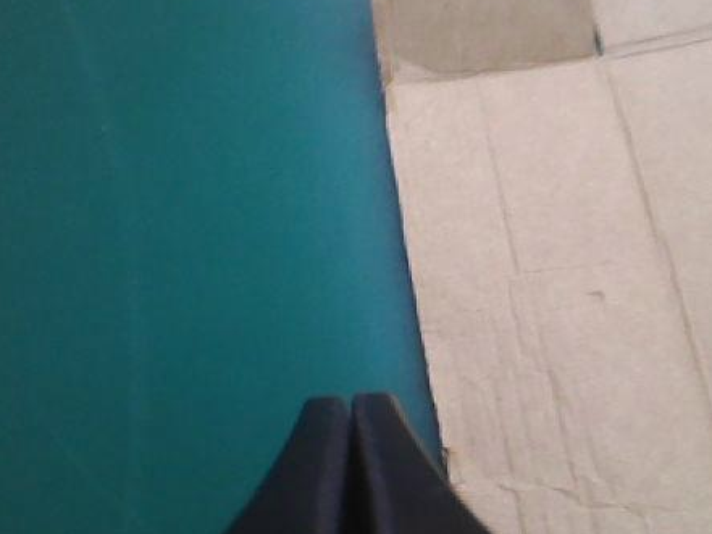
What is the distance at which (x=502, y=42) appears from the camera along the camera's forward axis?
35.6 cm

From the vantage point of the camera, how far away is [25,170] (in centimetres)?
37.3

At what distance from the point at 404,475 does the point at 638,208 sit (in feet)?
0.853

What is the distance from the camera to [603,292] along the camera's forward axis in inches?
12.45

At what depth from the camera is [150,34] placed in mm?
386

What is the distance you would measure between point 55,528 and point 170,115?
0.607ft

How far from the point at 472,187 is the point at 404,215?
0.102 feet

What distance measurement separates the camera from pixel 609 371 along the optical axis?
30.7cm

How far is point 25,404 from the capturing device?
13.30 inches

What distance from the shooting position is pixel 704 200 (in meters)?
0.320

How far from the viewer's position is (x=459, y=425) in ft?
1.009

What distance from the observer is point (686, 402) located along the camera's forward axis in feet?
0.982

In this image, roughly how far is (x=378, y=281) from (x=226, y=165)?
0.090 meters

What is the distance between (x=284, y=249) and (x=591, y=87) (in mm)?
148

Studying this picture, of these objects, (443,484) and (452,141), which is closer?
(443,484)

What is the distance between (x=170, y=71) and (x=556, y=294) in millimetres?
206

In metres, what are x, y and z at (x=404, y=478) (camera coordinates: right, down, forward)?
(0.005, 0.024, 0.091)

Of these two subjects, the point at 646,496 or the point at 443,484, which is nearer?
the point at 443,484

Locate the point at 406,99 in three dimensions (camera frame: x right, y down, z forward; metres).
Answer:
(0.022, -0.075, 0.354)

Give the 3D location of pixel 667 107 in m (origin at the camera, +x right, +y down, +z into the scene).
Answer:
(0.129, -0.066, 0.334)
